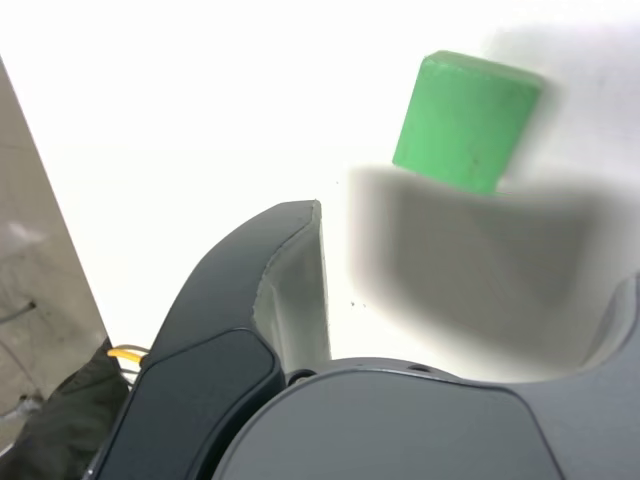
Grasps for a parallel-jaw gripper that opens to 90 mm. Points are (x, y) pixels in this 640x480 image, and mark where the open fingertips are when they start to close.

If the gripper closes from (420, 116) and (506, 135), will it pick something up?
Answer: No

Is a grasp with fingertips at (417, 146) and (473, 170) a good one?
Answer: No

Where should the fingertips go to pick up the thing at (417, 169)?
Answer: [[393, 95], [548, 138]]

